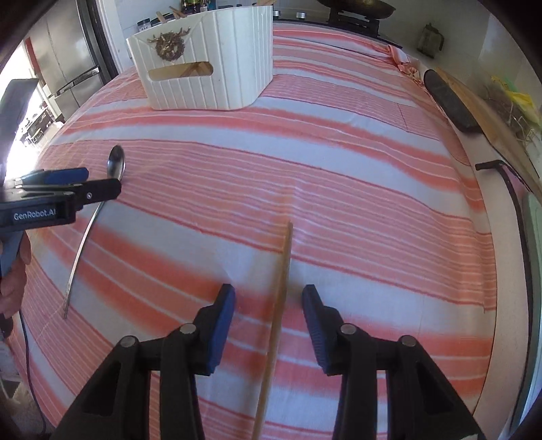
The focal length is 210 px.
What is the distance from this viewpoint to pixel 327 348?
70mm

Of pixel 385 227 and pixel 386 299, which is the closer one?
pixel 386 299

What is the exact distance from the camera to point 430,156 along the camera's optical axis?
17.0 cm

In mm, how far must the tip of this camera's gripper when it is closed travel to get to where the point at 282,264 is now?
20

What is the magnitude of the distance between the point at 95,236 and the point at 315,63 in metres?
0.42

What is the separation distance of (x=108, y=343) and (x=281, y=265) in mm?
144

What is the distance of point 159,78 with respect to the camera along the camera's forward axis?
0.17 meters

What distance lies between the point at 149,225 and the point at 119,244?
0.03m

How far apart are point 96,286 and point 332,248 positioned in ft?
0.61

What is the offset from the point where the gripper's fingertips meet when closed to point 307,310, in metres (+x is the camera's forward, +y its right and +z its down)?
(-0.026, 0.020, 0.004)

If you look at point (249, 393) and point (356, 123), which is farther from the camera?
point (356, 123)

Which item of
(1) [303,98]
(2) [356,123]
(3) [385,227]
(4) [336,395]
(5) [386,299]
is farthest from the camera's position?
(1) [303,98]

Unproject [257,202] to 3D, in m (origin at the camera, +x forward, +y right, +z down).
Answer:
(0.153, -0.007, -0.023)

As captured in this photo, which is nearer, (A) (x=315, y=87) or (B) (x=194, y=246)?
(B) (x=194, y=246)

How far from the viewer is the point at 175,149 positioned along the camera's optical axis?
0.596ft

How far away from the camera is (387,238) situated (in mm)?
138

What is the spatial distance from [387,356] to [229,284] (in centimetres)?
9.4

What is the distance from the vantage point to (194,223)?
0.15 meters

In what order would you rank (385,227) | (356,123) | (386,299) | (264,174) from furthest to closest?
(356,123) → (264,174) → (385,227) → (386,299)

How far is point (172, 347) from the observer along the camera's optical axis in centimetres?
6.5

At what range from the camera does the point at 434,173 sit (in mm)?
161

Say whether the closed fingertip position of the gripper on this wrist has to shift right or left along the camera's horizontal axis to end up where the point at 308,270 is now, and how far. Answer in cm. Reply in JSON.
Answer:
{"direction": "right", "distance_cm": 2.5}

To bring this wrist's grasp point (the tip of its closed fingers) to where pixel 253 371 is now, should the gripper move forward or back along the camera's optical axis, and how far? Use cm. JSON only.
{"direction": "back", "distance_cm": 2.4}

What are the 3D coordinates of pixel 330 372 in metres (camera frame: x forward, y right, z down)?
(0.065, 0.024, 0.053)

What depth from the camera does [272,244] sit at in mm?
139

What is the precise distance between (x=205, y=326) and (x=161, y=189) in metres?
0.13

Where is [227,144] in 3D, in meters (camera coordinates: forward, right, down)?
(0.181, -0.038, -0.085)
